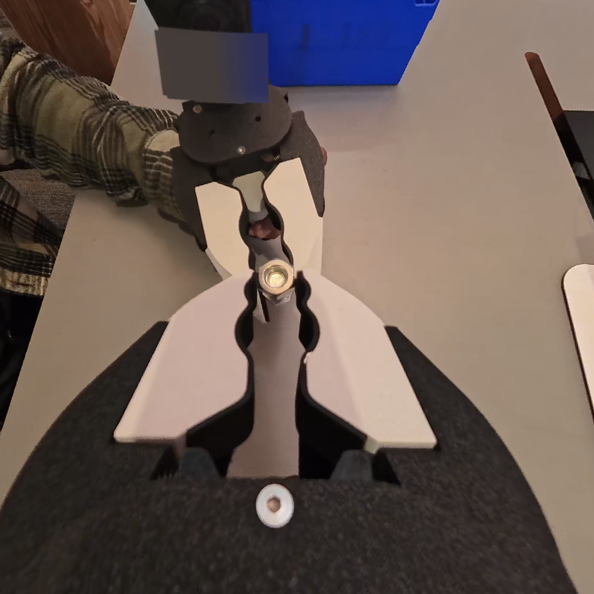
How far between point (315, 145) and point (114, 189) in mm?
235

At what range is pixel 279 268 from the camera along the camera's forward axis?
0.14m

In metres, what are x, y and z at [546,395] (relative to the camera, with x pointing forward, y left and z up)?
(0.288, -0.221, -0.087)

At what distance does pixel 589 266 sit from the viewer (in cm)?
33.4

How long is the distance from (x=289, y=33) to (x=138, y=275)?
31.9cm

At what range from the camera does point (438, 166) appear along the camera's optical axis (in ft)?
1.23

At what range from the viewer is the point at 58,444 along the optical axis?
5.8 cm

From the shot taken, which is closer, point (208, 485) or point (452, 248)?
point (208, 485)

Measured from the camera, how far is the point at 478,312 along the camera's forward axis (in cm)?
31.2

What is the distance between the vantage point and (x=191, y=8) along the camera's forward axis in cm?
12.4

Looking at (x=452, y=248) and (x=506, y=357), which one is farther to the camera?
(x=452, y=248)

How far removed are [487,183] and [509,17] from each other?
0.34m

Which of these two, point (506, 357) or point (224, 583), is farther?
point (506, 357)

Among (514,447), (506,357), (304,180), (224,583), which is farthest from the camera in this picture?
(506,357)

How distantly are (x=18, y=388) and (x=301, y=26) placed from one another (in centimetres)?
46.6

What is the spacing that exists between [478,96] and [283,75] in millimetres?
263

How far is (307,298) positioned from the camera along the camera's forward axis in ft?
0.36

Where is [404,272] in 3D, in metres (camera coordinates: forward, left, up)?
(0.323, -0.109, 0.026)

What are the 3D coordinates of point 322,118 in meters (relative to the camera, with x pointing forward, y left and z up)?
(0.394, -0.032, 0.230)

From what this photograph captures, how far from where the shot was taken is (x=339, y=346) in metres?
0.09

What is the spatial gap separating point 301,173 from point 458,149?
0.991 feet

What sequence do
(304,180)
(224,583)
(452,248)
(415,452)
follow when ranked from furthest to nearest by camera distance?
(452,248), (304,180), (415,452), (224,583)

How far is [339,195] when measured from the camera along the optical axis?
1.157ft
